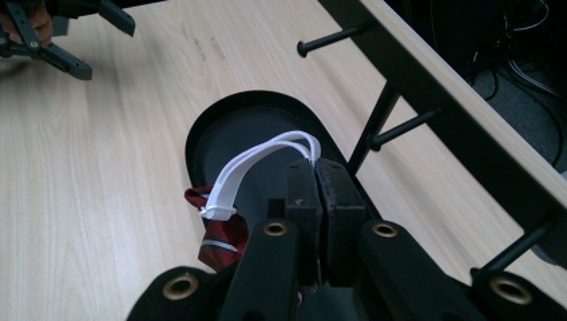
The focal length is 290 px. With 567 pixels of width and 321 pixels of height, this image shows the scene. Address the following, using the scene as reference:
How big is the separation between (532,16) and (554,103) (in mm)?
422

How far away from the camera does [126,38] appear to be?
16.85 inches

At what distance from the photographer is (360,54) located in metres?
0.437

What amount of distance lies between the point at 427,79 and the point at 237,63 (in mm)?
319

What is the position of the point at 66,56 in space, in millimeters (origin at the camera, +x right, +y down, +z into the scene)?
(-214, -102, 284)

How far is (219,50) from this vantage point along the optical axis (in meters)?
0.425

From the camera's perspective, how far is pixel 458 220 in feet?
1.019

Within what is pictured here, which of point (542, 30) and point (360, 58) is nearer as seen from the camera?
point (360, 58)

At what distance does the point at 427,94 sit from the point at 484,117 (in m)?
0.317

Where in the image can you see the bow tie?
(217,241)

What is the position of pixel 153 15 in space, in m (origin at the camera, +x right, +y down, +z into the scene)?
(-0.206, -0.230, 0.458)

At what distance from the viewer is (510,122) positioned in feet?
4.305

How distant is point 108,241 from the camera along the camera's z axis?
0.917ft

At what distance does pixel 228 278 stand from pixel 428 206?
0.308 metres

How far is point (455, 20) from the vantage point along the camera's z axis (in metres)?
1.201

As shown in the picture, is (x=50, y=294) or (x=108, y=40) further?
(x=108, y=40)

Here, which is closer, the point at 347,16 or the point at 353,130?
the point at 347,16

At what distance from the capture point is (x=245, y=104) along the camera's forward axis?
1.171ft
